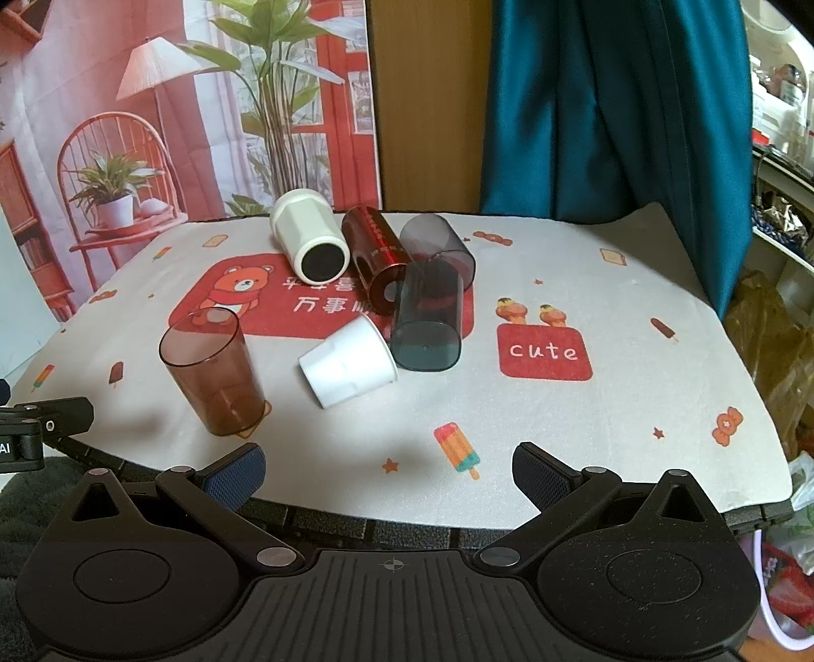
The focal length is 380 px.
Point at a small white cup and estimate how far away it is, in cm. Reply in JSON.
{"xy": [349, 362], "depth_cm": 29.3}
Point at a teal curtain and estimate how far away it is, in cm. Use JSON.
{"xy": [611, 102], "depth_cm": 35.7}
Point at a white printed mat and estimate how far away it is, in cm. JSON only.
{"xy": [585, 423], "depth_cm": 28.9}
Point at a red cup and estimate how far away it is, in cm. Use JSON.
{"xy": [379, 260], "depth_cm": 38.6}
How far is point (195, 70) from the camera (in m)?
0.569
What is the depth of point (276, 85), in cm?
62.7
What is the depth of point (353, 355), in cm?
29.3
